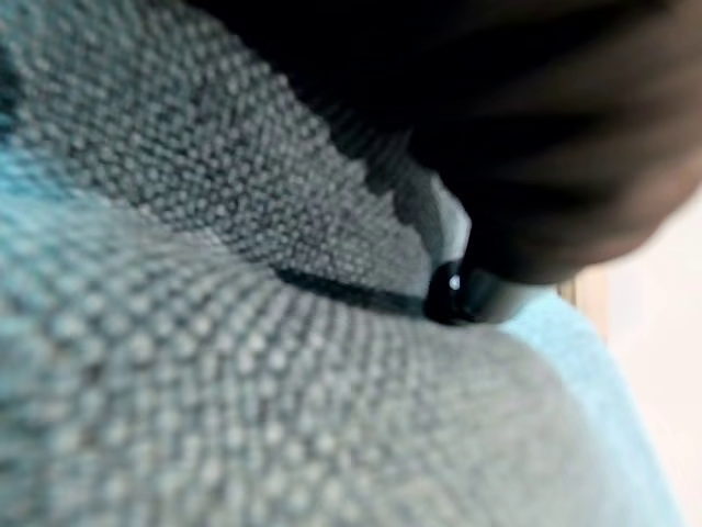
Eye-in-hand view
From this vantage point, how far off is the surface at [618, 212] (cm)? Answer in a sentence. The camera is 5.3 cm from the surface at [618, 212].
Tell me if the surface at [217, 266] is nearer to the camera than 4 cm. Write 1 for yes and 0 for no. 0
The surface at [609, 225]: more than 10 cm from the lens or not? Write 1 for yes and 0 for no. 0
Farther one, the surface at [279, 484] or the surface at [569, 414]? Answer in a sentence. The farther one is the surface at [569, 414].
